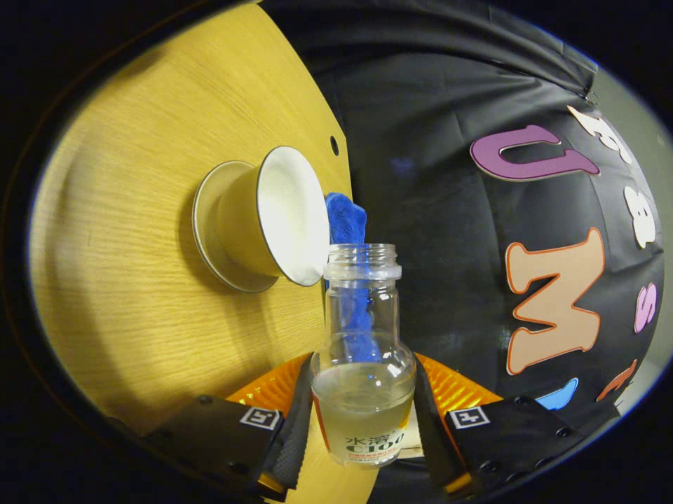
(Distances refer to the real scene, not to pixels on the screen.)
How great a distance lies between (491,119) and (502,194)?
26.3 cm

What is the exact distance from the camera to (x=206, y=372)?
0.119m

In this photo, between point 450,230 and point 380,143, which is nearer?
point 450,230

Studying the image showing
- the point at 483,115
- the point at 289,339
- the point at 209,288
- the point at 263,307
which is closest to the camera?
the point at 209,288

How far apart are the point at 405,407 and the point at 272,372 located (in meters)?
0.080

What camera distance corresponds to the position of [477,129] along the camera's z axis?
0.414 metres

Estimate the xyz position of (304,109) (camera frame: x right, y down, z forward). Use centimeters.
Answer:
(-7.0, -30.2, 33.7)

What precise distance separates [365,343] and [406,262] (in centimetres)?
41.6

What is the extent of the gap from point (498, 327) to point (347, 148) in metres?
0.641

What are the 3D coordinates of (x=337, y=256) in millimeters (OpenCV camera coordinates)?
(0, 3, 112)

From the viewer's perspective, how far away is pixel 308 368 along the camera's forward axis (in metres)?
0.117

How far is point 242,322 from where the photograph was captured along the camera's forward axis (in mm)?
171

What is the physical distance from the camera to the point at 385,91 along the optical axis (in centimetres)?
43.9

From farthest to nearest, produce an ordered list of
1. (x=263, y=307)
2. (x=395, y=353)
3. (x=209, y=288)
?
(x=263, y=307) → (x=209, y=288) → (x=395, y=353)

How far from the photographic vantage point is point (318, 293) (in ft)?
1.054

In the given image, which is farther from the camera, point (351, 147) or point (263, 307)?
point (351, 147)

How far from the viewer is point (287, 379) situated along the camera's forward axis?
0.338ft

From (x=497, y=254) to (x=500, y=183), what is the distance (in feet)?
0.659

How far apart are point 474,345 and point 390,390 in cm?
44.4

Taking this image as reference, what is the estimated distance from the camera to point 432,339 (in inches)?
17.30

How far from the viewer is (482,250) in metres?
0.416

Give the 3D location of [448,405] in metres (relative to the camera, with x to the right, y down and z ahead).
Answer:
(0.047, 0.078, 0.068)

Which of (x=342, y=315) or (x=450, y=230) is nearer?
(x=342, y=315)
